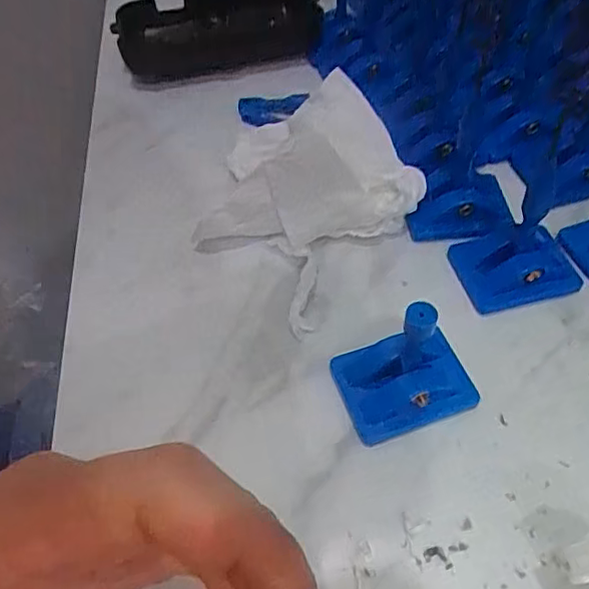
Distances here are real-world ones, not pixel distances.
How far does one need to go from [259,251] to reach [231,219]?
0.018m

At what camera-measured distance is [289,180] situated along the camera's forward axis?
23.6cm

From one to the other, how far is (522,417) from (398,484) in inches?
2.03

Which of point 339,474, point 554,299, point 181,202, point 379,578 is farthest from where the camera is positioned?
point 181,202

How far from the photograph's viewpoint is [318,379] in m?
0.216

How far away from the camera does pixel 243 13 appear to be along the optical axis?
0.277 metres

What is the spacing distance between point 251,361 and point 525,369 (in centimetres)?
10.1

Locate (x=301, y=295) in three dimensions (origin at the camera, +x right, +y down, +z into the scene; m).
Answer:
(0.003, 0.000, 0.234)

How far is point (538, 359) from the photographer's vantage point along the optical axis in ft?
0.715

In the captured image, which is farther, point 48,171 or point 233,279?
point 48,171

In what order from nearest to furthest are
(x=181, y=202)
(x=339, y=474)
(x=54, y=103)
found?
(x=339, y=474) < (x=181, y=202) < (x=54, y=103)

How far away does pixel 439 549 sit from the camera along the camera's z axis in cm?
17.9

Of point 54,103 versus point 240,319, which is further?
point 54,103

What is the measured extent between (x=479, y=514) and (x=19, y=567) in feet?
0.450

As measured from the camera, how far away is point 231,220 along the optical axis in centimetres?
24.3

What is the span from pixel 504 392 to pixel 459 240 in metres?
0.067

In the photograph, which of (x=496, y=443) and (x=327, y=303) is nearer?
(x=496, y=443)

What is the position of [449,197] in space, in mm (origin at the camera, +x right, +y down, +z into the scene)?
(65, -41, 248)

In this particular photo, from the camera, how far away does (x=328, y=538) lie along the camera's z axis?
0.183 m

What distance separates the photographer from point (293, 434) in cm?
20.4

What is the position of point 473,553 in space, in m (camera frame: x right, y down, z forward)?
(0.055, 0.079, 0.179)

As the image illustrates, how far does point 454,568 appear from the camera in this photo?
17.7 cm

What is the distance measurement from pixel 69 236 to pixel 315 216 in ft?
1.673
